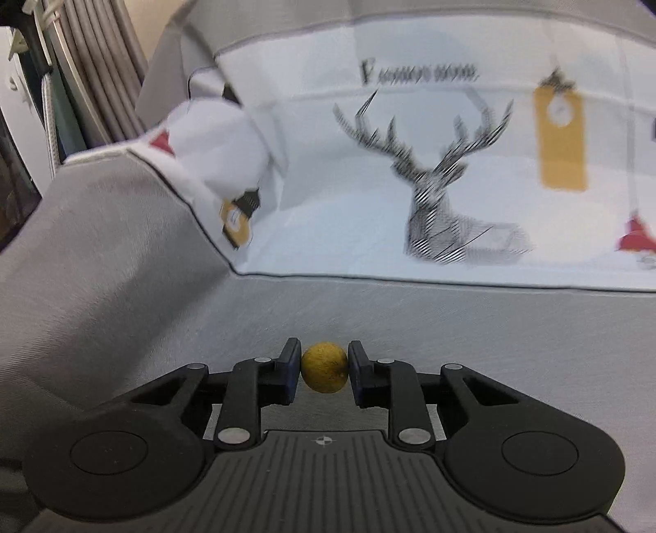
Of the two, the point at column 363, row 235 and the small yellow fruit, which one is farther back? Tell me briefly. The point at column 363, row 235 is further away.
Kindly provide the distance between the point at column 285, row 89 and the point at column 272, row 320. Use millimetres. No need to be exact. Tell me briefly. It's about 254 mm.
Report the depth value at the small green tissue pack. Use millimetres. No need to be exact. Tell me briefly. I can't tell, because I don't see any small green tissue pack.
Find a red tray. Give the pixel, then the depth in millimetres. I don't see the red tray anywhere in the frame.
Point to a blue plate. I don't see any blue plate in this image.
